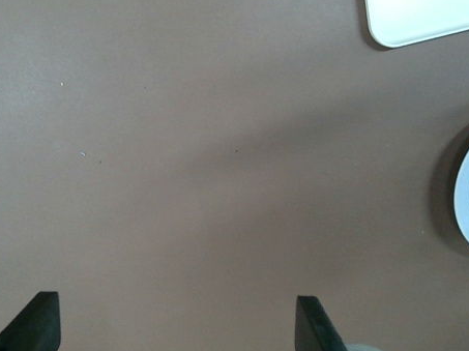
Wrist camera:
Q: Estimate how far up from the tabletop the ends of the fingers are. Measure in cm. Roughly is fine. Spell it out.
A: Thirty-five centimetres.
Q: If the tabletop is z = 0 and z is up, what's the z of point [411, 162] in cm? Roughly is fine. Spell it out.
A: Zero centimetres.
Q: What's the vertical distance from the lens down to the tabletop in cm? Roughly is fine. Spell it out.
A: Fifty centimetres.
